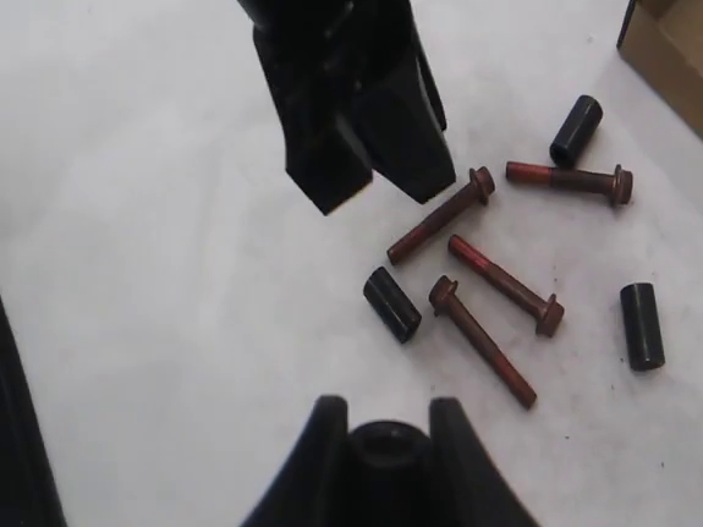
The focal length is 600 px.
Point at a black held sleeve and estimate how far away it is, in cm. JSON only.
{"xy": [390, 472], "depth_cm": 9.6}
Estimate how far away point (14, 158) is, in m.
0.372
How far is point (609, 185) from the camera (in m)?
0.304
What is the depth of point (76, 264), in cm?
34.8
